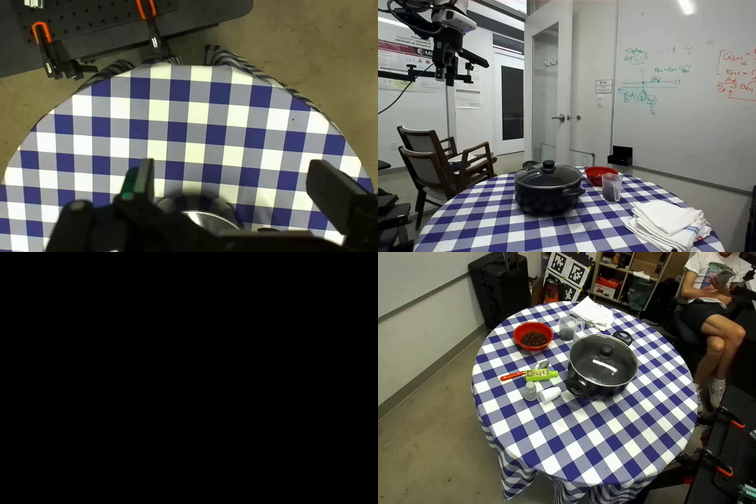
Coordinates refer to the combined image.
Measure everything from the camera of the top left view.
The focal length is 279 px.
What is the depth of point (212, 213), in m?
0.502
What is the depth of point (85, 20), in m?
0.528
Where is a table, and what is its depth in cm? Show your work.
Position in the image: (195, 125)
Endpoints: (3, 178), (347, 143)
Size in the image = √((347 - 3)² + (178 - 143)²) = 346 px
Real size ≈ 75.7 cm
Depth = focal length × real size / size in the image = 279 × 75.7 / 346 = 61.0 cm
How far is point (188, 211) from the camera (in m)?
0.506
